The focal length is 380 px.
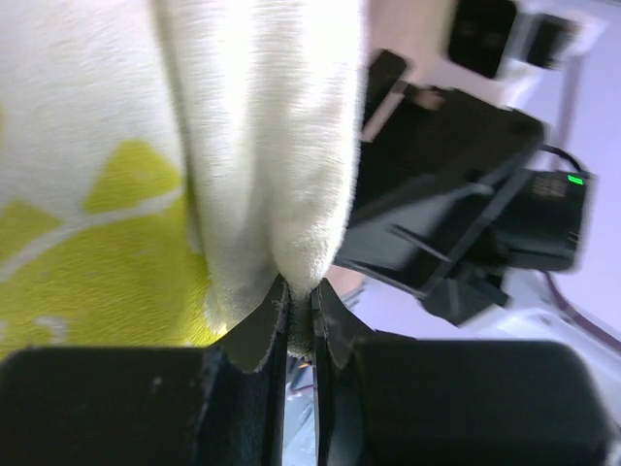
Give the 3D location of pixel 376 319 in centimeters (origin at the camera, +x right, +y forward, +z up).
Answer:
(14.6, 84.6, -18.8)

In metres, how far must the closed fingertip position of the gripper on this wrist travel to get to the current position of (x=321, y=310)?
0.047

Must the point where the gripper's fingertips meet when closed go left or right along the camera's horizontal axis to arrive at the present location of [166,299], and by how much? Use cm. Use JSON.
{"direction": "left", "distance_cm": 4.7}

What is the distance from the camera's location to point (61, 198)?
97 mm

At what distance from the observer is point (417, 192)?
165mm

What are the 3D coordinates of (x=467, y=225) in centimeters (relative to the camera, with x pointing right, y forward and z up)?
(7.6, 18.5, 0.5)

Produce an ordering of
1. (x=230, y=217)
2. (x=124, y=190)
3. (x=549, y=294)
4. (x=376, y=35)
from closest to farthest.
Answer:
(x=124, y=190) → (x=230, y=217) → (x=376, y=35) → (x=549, y=294)

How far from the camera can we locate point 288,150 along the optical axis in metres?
0.125

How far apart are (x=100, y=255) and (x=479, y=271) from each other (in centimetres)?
25.8

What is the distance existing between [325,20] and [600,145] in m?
0.820

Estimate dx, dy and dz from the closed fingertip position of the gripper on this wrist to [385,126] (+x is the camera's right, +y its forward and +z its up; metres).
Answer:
(0.045, 0.064, 0.079)

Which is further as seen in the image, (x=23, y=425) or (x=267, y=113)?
(x=267, y=113)

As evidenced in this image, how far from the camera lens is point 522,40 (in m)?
0.197

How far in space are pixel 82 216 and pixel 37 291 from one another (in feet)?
0.075

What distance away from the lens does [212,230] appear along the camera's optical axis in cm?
13.2

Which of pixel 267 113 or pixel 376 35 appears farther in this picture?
pixel 376 35

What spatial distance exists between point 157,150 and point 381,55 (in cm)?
16.3

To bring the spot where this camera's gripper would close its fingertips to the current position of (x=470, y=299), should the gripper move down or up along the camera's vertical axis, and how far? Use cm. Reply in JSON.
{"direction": "down", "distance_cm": 3.2}

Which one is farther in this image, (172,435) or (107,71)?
(107,71)

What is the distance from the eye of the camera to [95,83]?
9.1 centimetres

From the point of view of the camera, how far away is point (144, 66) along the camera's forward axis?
9.9 centimetres

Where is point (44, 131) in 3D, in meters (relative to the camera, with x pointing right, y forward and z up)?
(-0.062, 0.088, 0.024)

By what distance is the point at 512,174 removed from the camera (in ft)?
0.580

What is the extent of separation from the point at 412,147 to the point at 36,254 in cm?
17.1

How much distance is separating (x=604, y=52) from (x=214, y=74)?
35.35 inches

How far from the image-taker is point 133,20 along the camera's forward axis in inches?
3.70

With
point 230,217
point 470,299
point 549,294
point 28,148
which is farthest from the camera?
point 549,294
